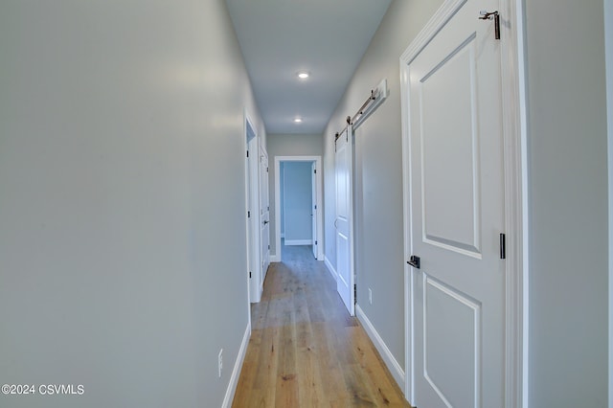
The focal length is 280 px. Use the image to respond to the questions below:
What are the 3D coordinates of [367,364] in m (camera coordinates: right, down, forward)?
(0.46, 1.22, 2.14)

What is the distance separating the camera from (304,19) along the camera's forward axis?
210cm

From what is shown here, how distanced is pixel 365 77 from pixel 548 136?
2.05 meters

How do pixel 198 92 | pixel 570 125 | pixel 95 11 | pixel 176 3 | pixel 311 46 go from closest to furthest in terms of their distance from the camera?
pixel 95 11, pixel 570 125, pixel 176 3, pixel 198 92, pixel 311 46

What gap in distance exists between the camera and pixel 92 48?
589 mm

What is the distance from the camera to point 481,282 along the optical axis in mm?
1089

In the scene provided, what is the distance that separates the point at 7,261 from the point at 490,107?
1.33 m

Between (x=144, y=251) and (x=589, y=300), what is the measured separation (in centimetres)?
117

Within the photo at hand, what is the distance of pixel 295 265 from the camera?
5.43 meters

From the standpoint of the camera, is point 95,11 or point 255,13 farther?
point 255,13

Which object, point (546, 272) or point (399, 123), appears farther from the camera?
point (399, 123)

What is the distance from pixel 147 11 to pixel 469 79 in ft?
3.81

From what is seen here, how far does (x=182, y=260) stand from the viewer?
3.48ft

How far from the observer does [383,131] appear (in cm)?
211

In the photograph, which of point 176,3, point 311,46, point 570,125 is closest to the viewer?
point 570,125

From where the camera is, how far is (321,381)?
1.95 m

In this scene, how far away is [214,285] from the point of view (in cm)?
149

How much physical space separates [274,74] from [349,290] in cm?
250

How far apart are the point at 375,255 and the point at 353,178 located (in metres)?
0.97

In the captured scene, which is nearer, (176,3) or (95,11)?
(95,11)

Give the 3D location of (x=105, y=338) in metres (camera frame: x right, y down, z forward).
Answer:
(-0.44, 0.30, 0.62)

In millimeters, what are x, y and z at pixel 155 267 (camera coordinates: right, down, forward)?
(-462, 195, 866)

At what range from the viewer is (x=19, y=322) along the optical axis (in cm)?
44
